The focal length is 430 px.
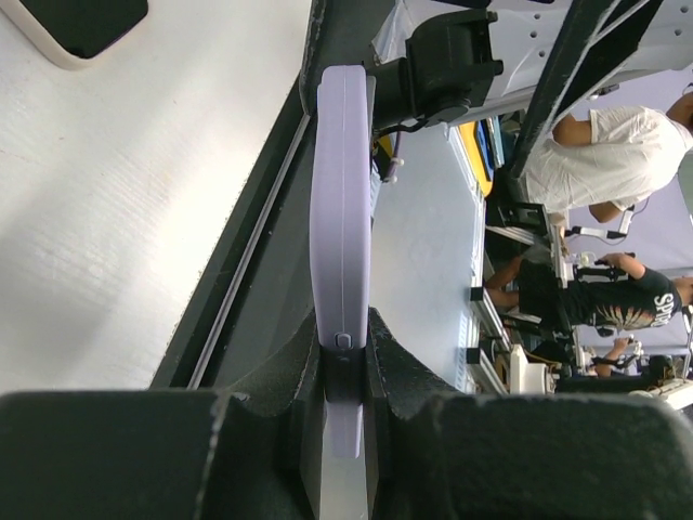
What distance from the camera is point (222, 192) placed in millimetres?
289

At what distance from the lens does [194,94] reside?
27.5 cm

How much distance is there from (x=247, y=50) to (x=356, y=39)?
0.655 feet

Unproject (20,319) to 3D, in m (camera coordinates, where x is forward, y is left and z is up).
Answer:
(0.179, 0.140, -0.022)

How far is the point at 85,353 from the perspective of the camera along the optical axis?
200 millimetres

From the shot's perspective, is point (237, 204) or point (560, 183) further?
point (560, 183)

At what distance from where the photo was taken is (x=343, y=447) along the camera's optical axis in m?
0.131

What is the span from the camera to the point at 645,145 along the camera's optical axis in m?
1.762

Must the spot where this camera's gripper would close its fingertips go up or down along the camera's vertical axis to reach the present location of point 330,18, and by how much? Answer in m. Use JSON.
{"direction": "up", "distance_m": 0.102}

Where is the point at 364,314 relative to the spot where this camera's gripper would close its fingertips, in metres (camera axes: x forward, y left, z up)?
(-0.055, -0.005, 0.006)

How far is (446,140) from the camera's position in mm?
781

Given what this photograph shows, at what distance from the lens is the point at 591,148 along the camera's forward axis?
6.029 ft

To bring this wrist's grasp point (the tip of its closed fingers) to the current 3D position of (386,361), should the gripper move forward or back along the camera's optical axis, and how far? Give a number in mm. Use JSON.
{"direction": "back", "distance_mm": 55}

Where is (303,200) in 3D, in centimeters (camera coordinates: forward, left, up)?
(36.7, 3.9, 5.7)

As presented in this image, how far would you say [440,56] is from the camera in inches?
14.96

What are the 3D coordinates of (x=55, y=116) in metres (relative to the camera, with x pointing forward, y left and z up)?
(0.200, 0.139, 0.071)

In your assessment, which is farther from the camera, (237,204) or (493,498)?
(237,204)

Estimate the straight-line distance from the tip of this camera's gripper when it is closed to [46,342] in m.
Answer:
0.139

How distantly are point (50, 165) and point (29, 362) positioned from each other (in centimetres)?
8.9

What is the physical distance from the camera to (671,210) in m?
3.666

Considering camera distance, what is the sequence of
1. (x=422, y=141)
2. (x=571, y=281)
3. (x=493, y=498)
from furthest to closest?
1. (x=571, y=281)
2. (x=422, y=141)
3. (x=493, y=498)

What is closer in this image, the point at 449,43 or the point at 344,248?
the point at 344,248

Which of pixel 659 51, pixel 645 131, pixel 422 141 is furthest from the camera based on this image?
pixel 645 131

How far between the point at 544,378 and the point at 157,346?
0.925 m

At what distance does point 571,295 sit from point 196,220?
3.377 metres

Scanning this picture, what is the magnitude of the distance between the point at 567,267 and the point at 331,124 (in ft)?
11.343

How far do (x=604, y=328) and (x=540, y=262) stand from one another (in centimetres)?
72.7
